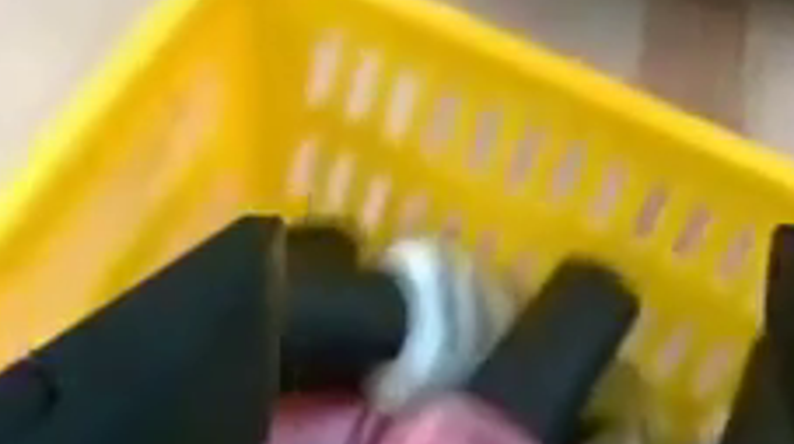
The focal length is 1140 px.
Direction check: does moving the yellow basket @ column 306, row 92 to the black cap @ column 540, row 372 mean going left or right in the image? Right
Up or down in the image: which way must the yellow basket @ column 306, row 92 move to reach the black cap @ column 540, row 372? Down
